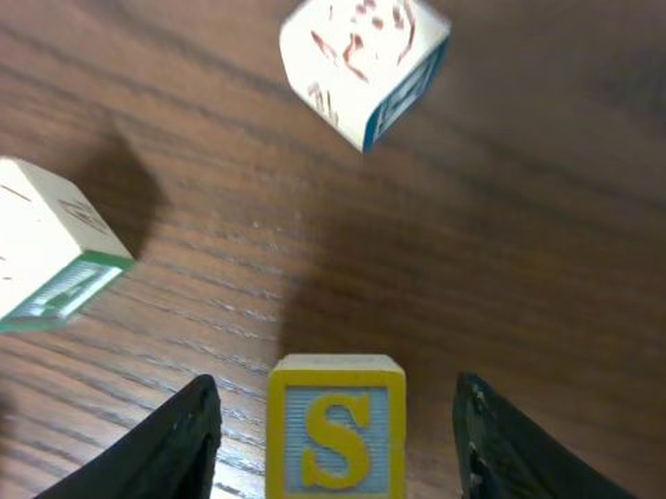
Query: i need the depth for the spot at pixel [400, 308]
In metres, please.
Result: Looks like 0.129 m.
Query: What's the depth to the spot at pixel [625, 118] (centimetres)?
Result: It's about 13.6 cm away.
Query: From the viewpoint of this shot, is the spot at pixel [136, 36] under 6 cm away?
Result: No
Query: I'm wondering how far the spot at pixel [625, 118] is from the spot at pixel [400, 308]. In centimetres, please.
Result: ~8.9 cm
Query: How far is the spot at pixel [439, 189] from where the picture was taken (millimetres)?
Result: It's roughly 133 mm from the lens.
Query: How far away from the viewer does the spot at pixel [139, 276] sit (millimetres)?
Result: Close to 131 mm.
